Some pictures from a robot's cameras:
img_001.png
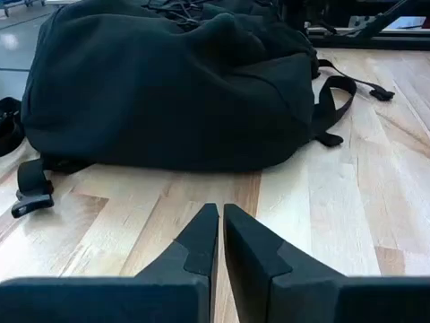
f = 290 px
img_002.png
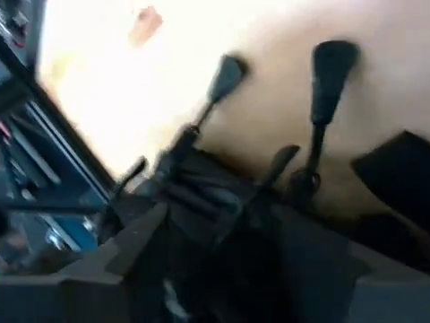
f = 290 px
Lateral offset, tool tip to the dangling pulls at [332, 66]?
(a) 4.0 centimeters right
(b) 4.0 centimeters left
a
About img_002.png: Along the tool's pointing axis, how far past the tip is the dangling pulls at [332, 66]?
1.3 centimeters.
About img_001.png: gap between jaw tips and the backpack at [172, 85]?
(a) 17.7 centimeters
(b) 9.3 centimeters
a
